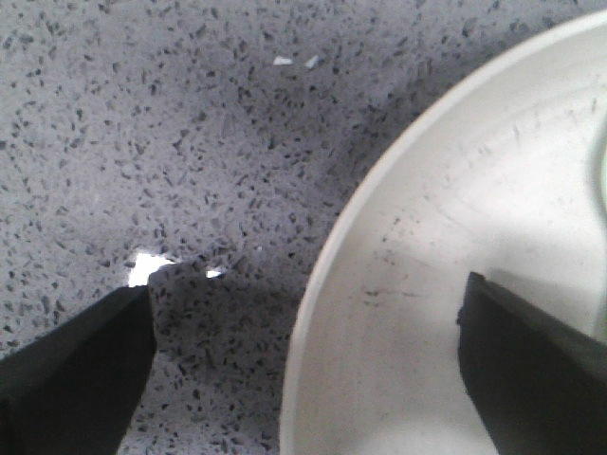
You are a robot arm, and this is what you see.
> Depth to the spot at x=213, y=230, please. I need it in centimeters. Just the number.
12.9
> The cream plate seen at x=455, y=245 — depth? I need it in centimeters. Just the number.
12.8
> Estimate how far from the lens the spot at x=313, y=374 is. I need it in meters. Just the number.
0.122
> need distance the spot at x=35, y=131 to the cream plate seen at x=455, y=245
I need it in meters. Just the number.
0.120
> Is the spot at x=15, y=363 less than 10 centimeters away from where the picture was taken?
yep
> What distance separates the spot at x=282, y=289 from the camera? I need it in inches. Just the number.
5.1
